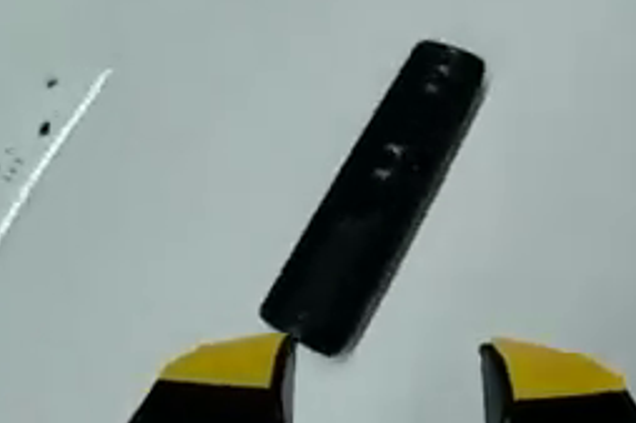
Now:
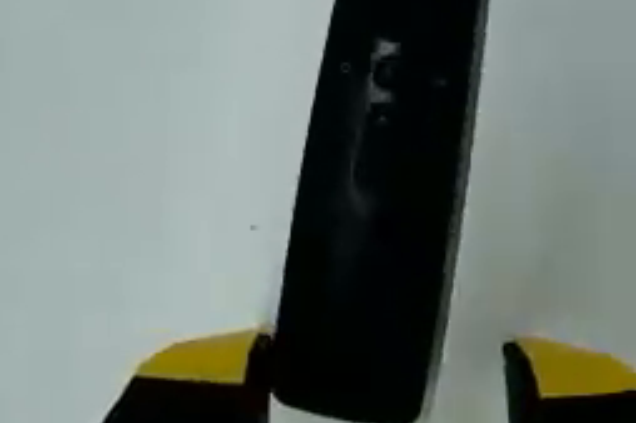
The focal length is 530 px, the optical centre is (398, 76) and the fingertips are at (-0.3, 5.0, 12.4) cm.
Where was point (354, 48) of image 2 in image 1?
[374, 146]
